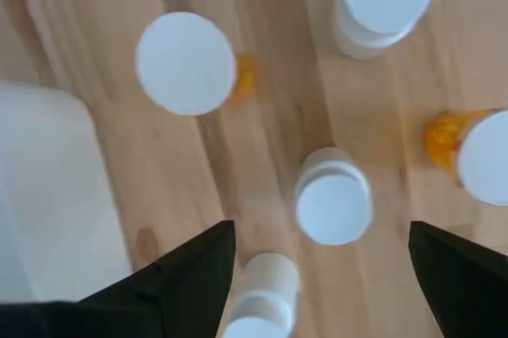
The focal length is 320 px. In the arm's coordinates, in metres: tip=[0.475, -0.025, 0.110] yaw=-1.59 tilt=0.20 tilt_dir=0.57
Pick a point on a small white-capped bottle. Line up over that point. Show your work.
Small white-capped bottle: at (332, 202)
Where the gripper would land: (328, 200)
Error right in the picture ~ 0.003 m
Error up in the picture ~ -0.001 m
Picture right, in the arm's axes = (cos(yaw), sin(yaw)) = (cos(-1.59), sin(-1.59)) = (-0.019, -1.000)
Picture up, in the arm's axes = (-sin(yaw), cos(yaw)) = (1.000, -0.019)
Move = error right * picture right + error up * picture up = 0.003 * (-0.019, -1.000) + (-0.001) * (1.000, -0.019) = (-0.001, -0.003) m
Goal = tip + move = (0.475, -0.025) + (-0.001, -0.003) = (0.474, -0.028) m
Length of the move = sqrt((-0.001)**2 + (-0.003)**2) = 0.003 m
Lined up to begin with (within 0.02 m)? 0.003 < 0.02, so yes
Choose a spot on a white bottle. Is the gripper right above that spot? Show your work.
White bottle: at (256, 301)
Where the gripper would land: (328, 200)
Error right in the picture ~ -0.039 m
Error up in the picture ~ -0.065 m
Picture right, in the arm's axes = (cos(yaw), sin(yaw)) = (cos(-1.59), sin(-1.59)) = (-0.019, -1.000)
Picture up, in the arm's axes = (-sin(yaw), cos(yaw)) = (1.000, -0.019)
Move = error right * picture right + error up * picture up = -0.039 * (-0.019, -1.000) + (-0.065) * (1.000, -0.019) = (-0.064, 0.040) m
Goal = tip + move = (0.475, -0.025) + (-0.064, 0.040) = (0.411, 0.015) m
Length of the move = sqrt((-0.064)**2 + 0.040**2) = 0.075 m
Lined up (within 0.02 m)? 0.075 >= 0.02, so no
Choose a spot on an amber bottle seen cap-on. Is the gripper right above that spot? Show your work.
Amber bottle seen cap-on: at (187, 64)
Where the gripper would land: (328, 200)
Error right in the picture ~ -0.065 m
Error up in the picture ~ 0.063 m
Picture right, in the arm's axes = (cos(yaw), sin(yaw)) = (cos(-1.59), sin(-1.59)) = (-0.019, -1.000)
Picture up, in the arm's axes = (-sin(yaw), cos(yaw)) = (1.000, -0.019)
Move = error right * picture right + error up * picture up = -0.065 * (-0.019, -1.000) + 0.063 * (1.000, -0.019) = (0.064, 0.064) m
Goal = tip + move = (0.475, -0.025) + (0.064, 0.064) = (0.539, 0.039) m
Length of the move = sqrt(0.064**2 + 0.064**2) = 0.091 m
Lined up (within 0.02 m)? 0.091 >= 0.02, so no
